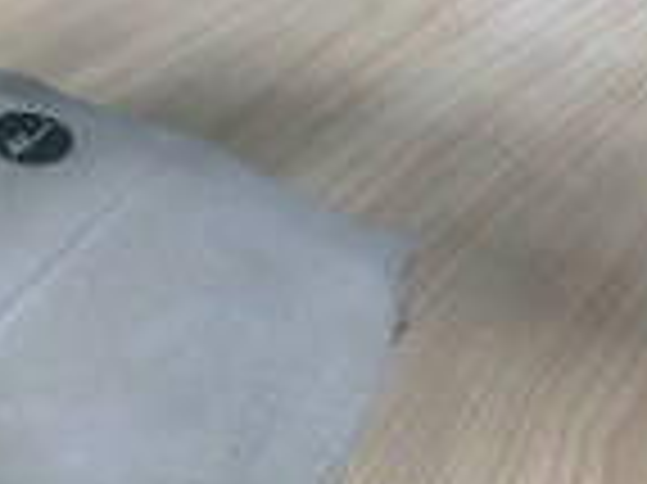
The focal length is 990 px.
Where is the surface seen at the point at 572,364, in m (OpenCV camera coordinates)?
(0.045, 0.023, 0.186)

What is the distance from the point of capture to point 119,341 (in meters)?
0.147

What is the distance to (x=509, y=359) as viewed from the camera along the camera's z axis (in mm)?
185

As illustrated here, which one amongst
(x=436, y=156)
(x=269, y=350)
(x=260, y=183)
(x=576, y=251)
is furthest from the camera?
(x=436, y=156)

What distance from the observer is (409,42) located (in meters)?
0.288

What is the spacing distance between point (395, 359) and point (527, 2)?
0.171 metres

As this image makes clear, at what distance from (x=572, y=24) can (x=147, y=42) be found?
0.126 metres

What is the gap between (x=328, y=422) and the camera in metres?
0.143

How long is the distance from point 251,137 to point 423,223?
5.0 centimetres

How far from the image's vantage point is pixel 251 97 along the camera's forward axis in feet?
0.839

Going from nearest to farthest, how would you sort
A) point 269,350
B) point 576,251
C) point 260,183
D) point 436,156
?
1. point 269,350
2. point 260,183
3. point 576,251
4. point 436,156

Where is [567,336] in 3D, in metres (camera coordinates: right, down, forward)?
(0.046, 0.018, 0.192)

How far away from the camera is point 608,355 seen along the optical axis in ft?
0.619

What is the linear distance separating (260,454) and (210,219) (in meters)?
0.047

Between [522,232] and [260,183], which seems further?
[522,232]

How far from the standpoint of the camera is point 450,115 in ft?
0.843

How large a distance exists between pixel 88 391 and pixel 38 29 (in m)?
0.165

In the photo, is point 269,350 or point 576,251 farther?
point 576,251

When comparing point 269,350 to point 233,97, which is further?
point 233,97

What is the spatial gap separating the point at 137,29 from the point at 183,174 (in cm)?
12.1

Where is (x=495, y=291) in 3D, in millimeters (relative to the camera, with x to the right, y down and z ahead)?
(34, 10, 201)

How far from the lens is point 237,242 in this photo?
16.6 centimetres

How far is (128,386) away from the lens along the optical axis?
0.467 feet
